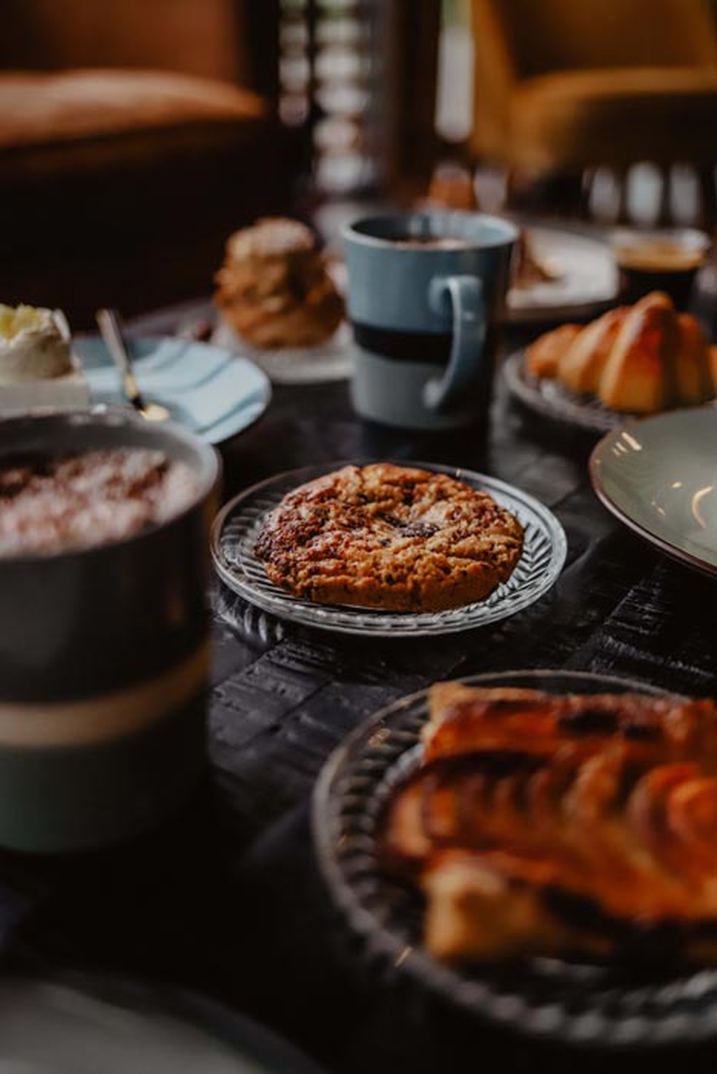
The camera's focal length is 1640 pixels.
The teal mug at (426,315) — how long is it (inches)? It's 4.5 in long.
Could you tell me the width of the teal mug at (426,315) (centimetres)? My estimate is 7.8 cm.
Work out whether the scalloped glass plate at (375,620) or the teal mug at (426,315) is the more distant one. That would be the teal mug.
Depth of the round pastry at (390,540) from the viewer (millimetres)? 682 mm from the camera.
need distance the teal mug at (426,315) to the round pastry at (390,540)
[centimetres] ~21.1 cm
